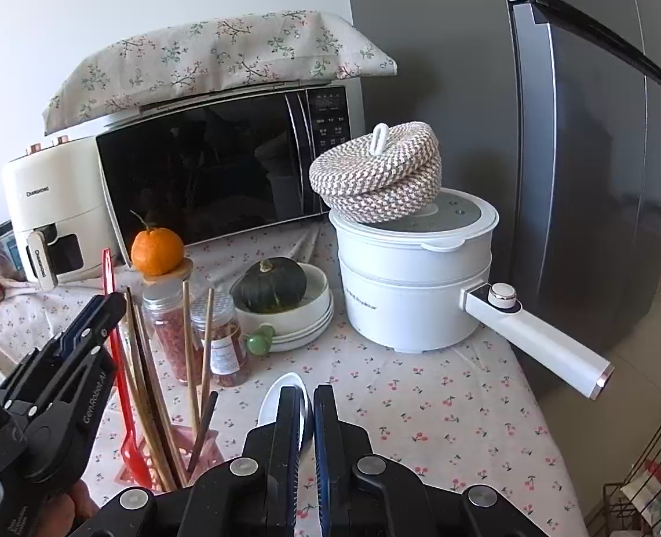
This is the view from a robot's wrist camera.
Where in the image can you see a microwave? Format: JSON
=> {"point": [219, 176]}
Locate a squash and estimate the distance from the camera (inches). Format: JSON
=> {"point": [277, 292], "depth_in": 19.9}
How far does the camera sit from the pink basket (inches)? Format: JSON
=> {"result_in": 10.2}
